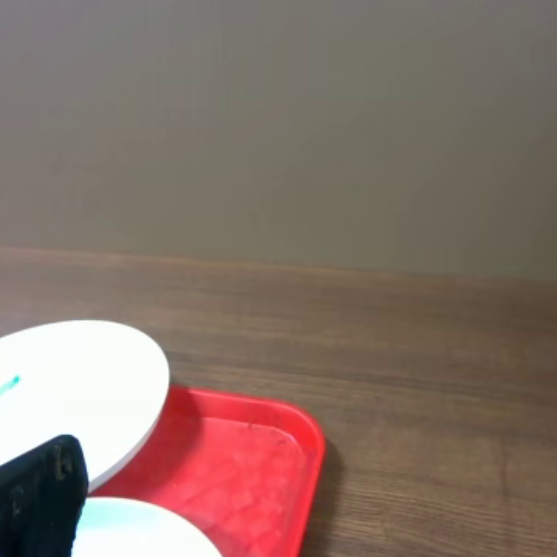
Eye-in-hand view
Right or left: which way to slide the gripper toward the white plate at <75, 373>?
Going by the photo, left.
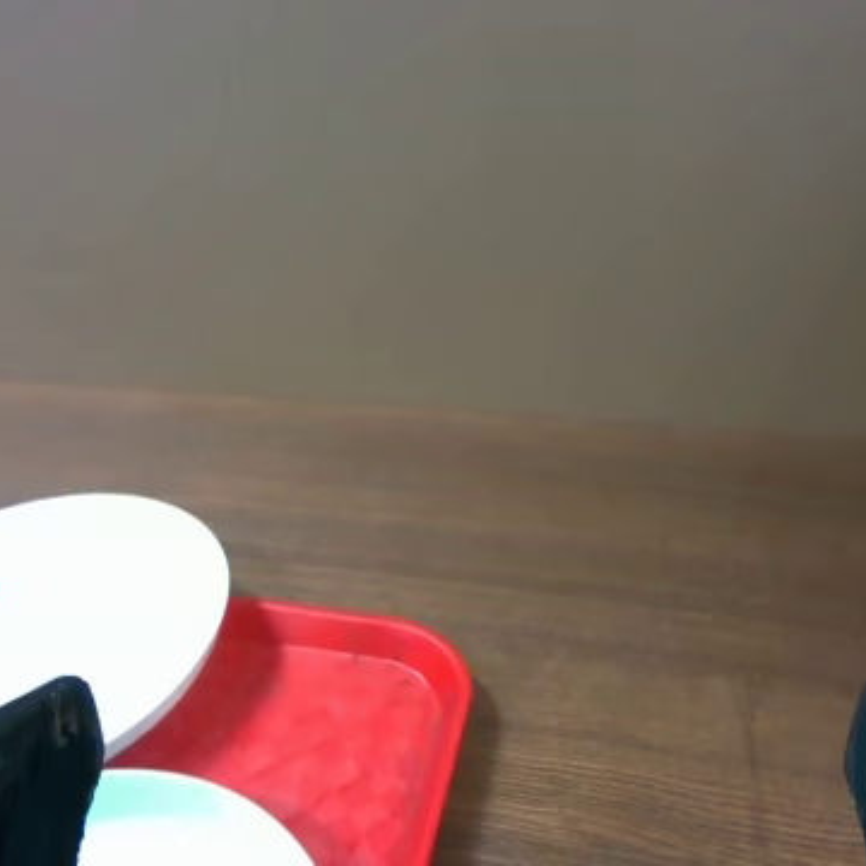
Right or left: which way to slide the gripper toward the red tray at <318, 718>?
Going by the photo, left.
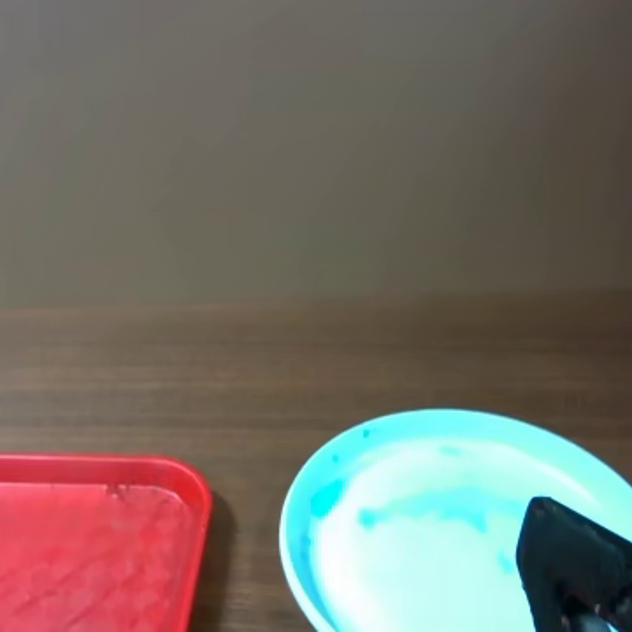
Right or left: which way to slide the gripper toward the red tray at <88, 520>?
Going by the photo, left.
